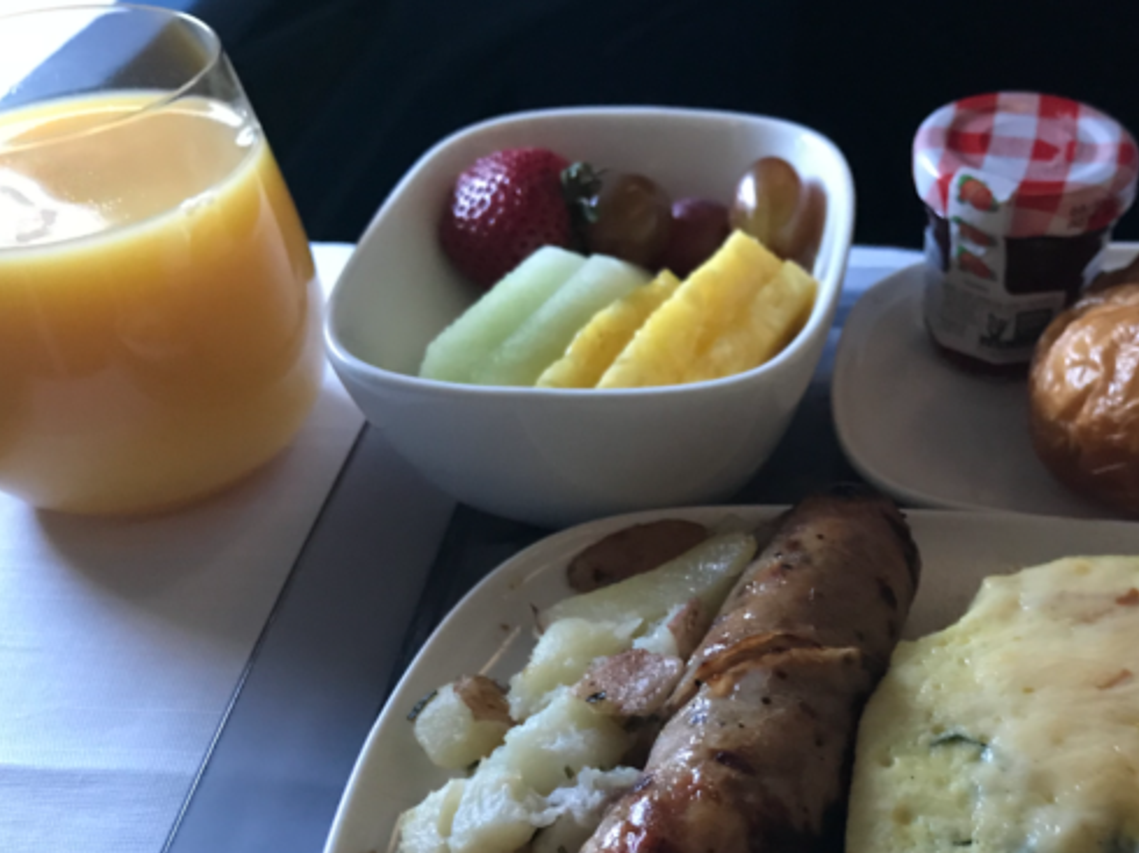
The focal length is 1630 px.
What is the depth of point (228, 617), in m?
0.286
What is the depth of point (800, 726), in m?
0.230
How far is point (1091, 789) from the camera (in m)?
0.220
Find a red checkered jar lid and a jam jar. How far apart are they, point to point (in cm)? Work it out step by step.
Red checkered jar lid: pixel (1026, 166), depth ≈ 31.0 cm
Jam jar: pixel (1014, 217), depth ≈ 30.4 cm
Offset in the image plane ≈ 1.2 cm
Depth offset = 31.0 − 30.4 = 0.6 cm
Straight-line distance = √(offset in the image plane² + depth offset²) = √(1.2² + 0.6²) = 1.3 cm
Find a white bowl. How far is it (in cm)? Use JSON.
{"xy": [577, 424], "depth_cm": 26.8}
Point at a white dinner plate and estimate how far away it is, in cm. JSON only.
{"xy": [991, 440], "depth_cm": 31.6}
